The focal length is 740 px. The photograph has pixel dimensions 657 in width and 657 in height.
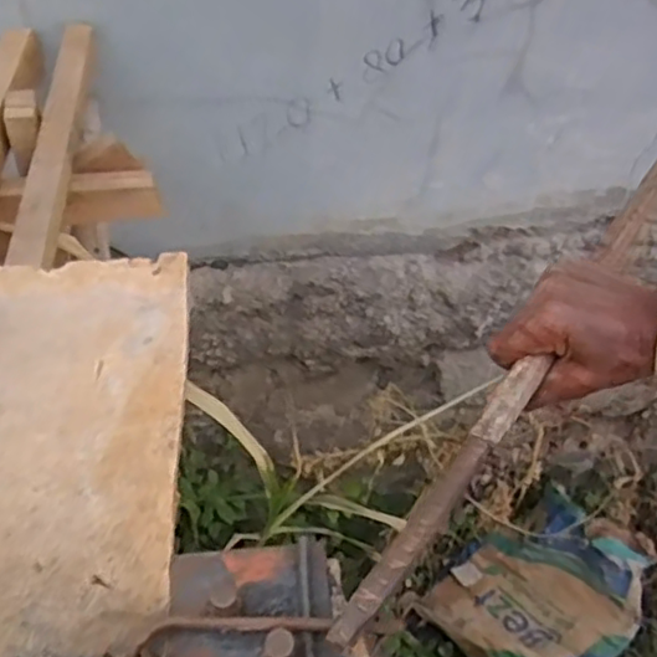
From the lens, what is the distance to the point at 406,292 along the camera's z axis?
150.0cm

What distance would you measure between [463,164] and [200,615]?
111.4cm

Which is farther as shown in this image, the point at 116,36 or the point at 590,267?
the point at 116,36

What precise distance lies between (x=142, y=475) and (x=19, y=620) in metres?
0.104

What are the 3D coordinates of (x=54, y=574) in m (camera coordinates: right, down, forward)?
(-0.159, 0.141, 0.428)

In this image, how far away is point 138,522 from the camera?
452mm

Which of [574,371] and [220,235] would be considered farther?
[220,235]

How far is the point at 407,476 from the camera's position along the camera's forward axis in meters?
1.900

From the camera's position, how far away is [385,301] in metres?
1.491

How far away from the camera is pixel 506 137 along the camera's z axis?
134.2 cm

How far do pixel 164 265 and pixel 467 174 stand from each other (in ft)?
3.057

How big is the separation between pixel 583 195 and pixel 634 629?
97.0cm

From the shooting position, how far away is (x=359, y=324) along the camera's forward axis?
4.928 ft

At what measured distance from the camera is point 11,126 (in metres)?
0.859

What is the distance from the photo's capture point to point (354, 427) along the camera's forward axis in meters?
1.722

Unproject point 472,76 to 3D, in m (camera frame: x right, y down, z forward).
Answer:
(0.237, -0.419, 1.209)

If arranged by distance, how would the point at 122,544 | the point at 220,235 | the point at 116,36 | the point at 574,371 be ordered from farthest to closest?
the point at 220,235 → the point at 116,36 → the point at 574,371 → the point at 122,544

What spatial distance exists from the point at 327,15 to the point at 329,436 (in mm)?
934

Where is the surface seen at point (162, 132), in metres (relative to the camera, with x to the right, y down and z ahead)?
(-0.268, -0.317, 1.167)

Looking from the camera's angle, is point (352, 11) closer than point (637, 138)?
Yes

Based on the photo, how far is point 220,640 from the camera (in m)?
0.408

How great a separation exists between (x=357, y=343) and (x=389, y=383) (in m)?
0.124

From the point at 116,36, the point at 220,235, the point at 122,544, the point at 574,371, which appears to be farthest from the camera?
the point at 220,235
